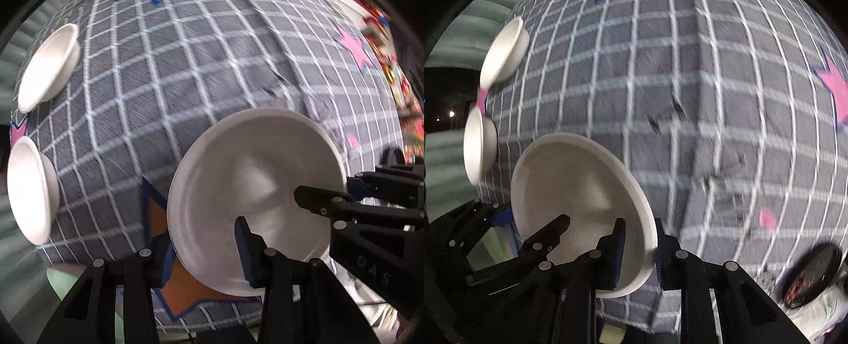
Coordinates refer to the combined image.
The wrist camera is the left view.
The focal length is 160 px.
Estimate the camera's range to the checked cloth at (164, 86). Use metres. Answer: 0.173
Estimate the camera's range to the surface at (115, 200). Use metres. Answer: 0.191
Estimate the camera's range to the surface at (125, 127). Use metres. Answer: 0.178
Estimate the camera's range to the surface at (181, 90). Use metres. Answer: 0.175
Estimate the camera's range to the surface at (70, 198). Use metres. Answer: 0.185
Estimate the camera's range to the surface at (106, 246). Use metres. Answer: 0.198
